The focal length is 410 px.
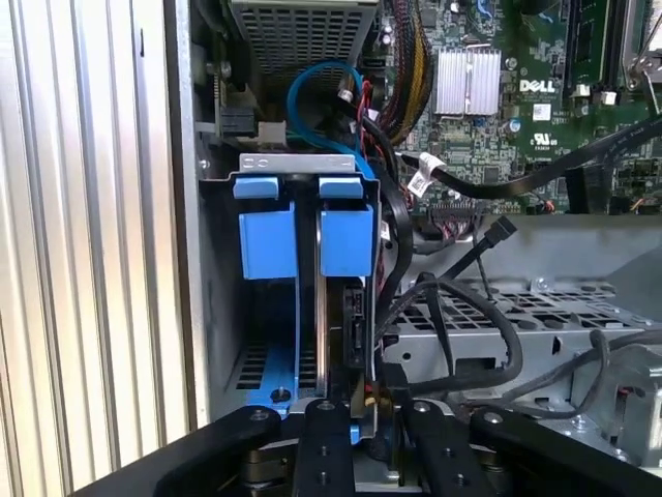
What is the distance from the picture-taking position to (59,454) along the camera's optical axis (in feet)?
1.071

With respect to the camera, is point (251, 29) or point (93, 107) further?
point (93, 107)

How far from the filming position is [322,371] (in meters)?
0.177

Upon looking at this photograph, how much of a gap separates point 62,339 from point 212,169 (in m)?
0.235

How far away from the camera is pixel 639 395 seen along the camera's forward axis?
189mm

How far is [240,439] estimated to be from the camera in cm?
10.1

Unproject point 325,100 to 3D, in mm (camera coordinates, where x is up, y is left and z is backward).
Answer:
(84, 4, -226)

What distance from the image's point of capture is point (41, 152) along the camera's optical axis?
0.959 ft

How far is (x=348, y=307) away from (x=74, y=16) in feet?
0.937

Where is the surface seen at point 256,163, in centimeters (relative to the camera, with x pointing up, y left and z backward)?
(3.4, 2.9, -15.5)

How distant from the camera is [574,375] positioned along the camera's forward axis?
237 mm

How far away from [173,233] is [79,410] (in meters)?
0.163

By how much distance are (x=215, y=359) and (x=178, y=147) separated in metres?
0.096

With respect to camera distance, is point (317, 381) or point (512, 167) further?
point (512, 167)

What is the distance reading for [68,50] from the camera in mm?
284

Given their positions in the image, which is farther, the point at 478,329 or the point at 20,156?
the point at 20,156

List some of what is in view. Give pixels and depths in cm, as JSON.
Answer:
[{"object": "blue-framed disk", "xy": [347, 240], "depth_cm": 16.1}]

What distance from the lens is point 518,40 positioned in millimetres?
284
